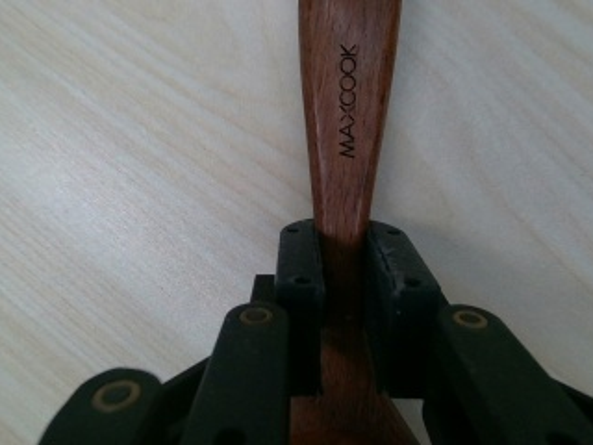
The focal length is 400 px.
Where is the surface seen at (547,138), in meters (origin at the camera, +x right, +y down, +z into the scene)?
(0.067, -0.023, 0.107)

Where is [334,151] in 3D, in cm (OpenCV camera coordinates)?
(0.8, -1.5, 8.4)

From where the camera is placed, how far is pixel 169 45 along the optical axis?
0.11 meters

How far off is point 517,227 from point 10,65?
0.15 m

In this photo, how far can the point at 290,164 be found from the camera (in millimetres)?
112

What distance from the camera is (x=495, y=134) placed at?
4.23 inches

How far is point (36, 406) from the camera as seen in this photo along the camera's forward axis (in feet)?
0.41

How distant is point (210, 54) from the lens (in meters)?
0.11

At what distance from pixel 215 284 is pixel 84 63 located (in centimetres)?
7.3

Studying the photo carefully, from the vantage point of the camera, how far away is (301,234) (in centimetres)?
8.7

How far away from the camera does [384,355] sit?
7.3 centimetres

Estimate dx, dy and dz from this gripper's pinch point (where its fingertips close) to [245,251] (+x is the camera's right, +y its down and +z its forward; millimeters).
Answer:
(-24, 2, 3)

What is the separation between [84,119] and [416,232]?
99 mm

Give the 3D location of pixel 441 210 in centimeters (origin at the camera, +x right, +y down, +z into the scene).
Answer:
(4.0, -0.3, 11.0)

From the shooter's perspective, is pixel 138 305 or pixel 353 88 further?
pixel 138 305

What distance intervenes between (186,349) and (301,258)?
61 millimetres

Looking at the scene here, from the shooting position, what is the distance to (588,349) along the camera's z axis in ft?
0.36

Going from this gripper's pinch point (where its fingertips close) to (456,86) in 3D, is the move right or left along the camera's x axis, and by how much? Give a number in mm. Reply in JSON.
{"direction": "right", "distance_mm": 33}

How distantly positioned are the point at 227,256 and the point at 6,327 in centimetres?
7.2

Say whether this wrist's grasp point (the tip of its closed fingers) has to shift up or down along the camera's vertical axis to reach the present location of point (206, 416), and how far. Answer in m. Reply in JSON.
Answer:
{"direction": "down", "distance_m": 0.017}

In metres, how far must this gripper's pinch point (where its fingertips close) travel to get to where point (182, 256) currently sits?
0.04

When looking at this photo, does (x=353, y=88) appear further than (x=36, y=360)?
No

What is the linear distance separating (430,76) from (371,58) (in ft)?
0.12

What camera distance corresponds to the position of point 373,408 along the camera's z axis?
0.295 feet
